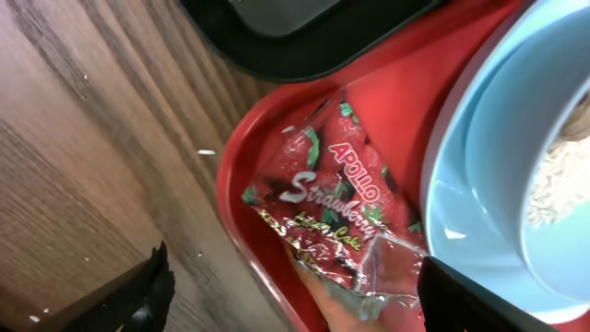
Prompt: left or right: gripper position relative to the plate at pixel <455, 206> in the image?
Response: left

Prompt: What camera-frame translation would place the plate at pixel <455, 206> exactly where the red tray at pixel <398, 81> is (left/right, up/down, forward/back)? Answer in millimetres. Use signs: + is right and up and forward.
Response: (-36, 56, -22)

